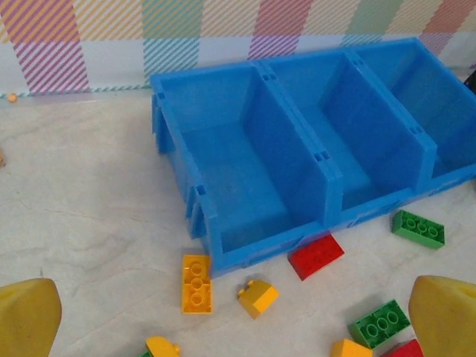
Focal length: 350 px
**Pretend the robot grabs the orange brick at x=197, y=283 and brings it to the red brick at x=316, y=256. Does the gripper carry it left or right in the frame?**
Right.

**In the direction the gripper is pointing, would moving 4 inches leave the fingertips short of the red brick at x=316, y=256? True or false?**
True.

